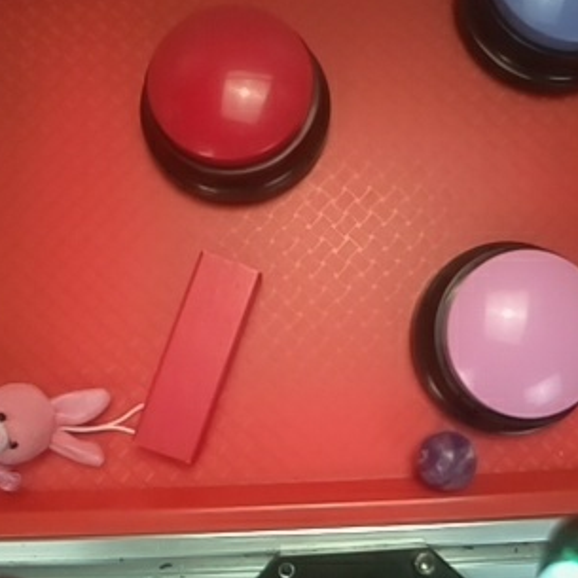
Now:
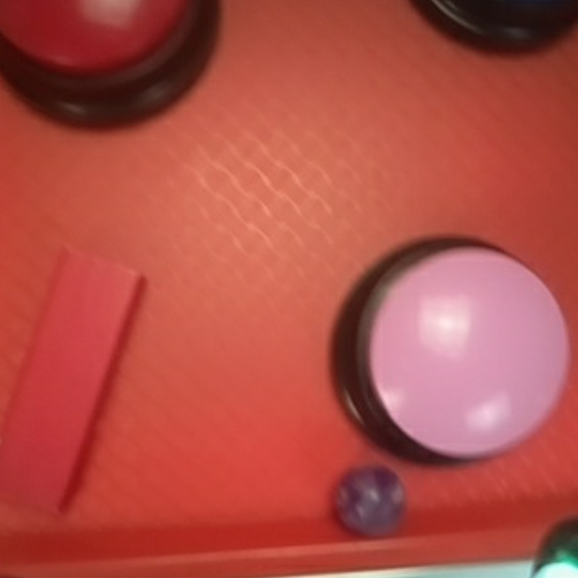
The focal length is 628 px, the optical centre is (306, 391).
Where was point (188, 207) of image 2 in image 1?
[296, 223]
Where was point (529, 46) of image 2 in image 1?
[572, 89]
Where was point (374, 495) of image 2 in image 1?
[450, 456]
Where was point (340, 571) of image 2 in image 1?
[420, 522]
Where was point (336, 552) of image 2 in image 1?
[417, 504]
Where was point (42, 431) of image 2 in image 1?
[179, 398]
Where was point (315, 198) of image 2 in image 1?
[398, 214]
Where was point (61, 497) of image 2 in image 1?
[193, 453]
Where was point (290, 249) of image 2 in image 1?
[378, 255]
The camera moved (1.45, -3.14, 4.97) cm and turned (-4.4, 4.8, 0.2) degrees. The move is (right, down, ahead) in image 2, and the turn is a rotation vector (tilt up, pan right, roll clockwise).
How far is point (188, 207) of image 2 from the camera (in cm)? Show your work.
Same point in image 1: (296, 223)
Lens distortion: small
Corrected for the turn = (296, 223) rotated by (4.4, -4.8, -0.2) degrees = (242, 169)
Disparity in x = 242 − 188 = 54 px
Pixels from centre = 242 − 306 = -64 px
Depth = (focal length × move right − pixels from centre × move ahead) ÷ disparity = (628 × 1.45 − (-64) × 4.97) ÷ 54 = (910.6 − (-318.08)) ÷ 54 = 1228.68 ÷ 54 = 22.8 cm
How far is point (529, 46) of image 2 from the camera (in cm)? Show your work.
Same point in image 1: (572, 89)
Lens distortion: too large to triangulate
Depth ≈ 23.2 cm
